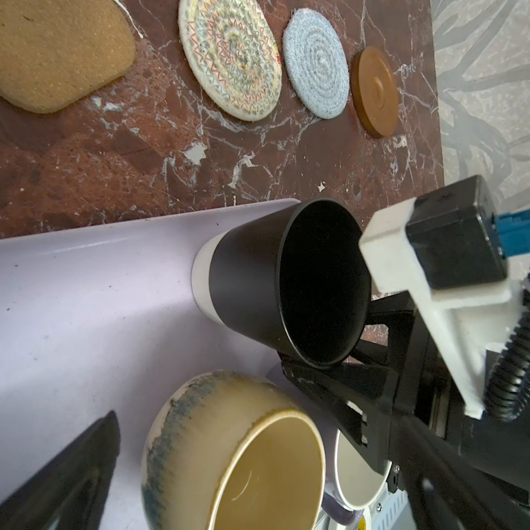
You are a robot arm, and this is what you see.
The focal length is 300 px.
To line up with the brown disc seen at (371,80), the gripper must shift right.
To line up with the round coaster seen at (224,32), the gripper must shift left.
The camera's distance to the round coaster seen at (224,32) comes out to 9.6 in.
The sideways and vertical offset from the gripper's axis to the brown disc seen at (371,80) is 6.2 in right and 4.5 in up.
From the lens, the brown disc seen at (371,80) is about 15.5 in away.
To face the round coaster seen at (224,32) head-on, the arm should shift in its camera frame up.
